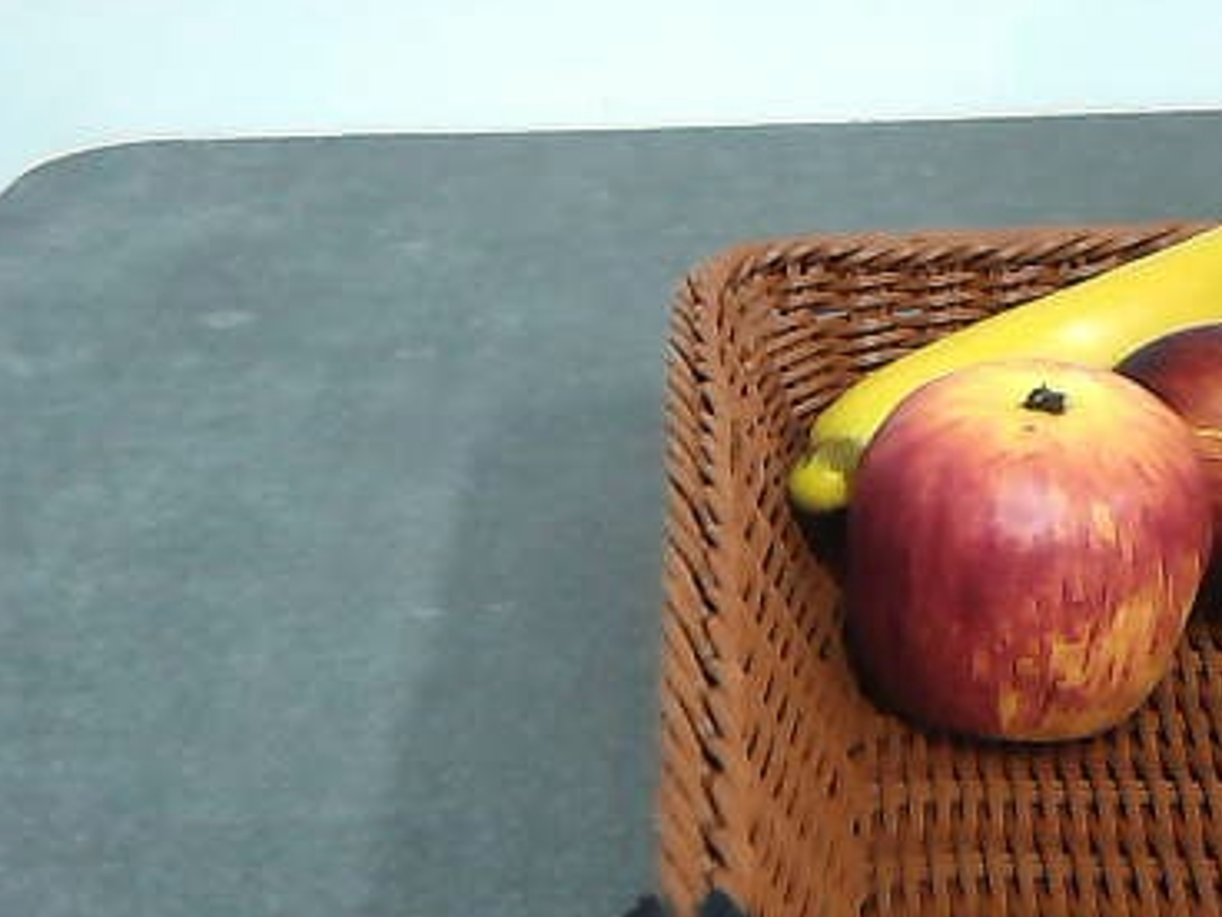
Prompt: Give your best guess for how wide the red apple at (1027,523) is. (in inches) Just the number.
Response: 2.6

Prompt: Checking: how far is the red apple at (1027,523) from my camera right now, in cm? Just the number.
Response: 27.1

